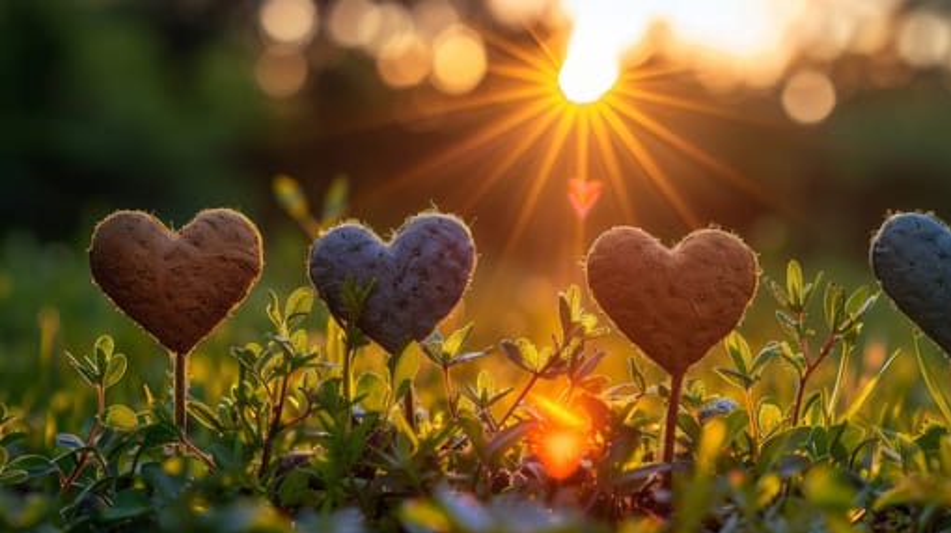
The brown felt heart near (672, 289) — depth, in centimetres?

Maybe 37.9 cm.

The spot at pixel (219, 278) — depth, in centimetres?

Maybe 40.0 cm.

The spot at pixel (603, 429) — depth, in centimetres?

Maybe 38.6 cm.

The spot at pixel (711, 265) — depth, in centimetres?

Maybe 37.9 cm.

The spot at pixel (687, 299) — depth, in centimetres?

Maybe 37.9 cm.

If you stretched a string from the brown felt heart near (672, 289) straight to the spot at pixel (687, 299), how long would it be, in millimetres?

Straight line: 4 mm.

